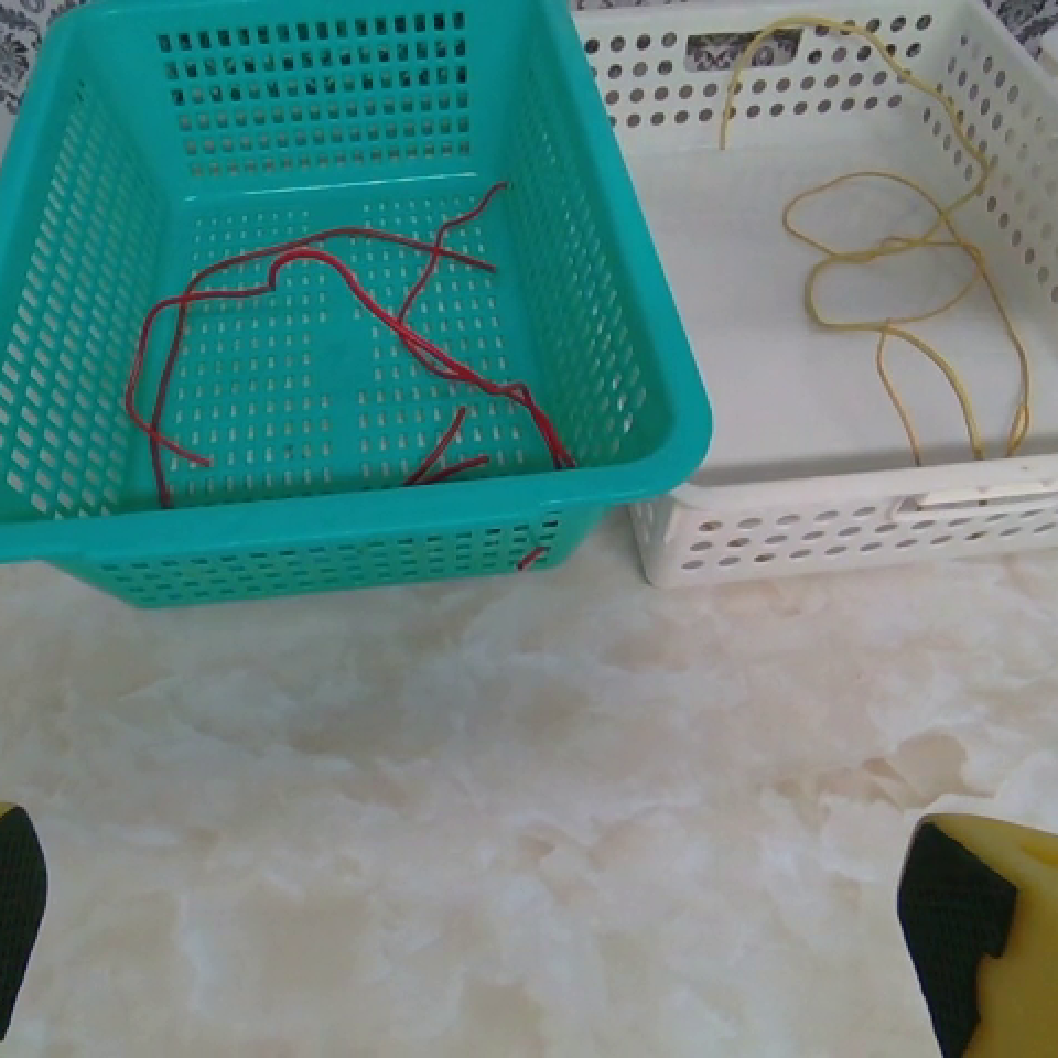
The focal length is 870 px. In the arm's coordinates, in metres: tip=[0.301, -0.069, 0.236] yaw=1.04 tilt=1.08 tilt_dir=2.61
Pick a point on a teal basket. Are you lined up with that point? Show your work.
Teal basket: pixel (303, 474)
Going straight down, the gripper lands at: (462, 1050)
Offset right in the picture: about -0.076 m
Offset up in the picture: about 0.229 m
Picture right, in the arm's axes = (cos(yaw), sin(yaw)) = (cos(1.04), sin(1.04)) = (0.506, 0.862)
Picture up, in the arm's axes = (-sin(yaw), cos(yaw)) = (-0.862, 0.506)
Move = offset right * picture right + offset up * picture up = -0.076 * (0.506, 0.862) + 0.229 * (-0.862, 0.506) = (-0.236, 0.050) m
Goal = tip + move = (0.301, -0.069) + (-0.236, 0.050) = (0.065, -0.019) m
Length of the move = sqrt((-0.236)^2 + 0.050^2) = 0.241 m
Lined up (within 0.02 m)? 0.241 >= 0.02, so no
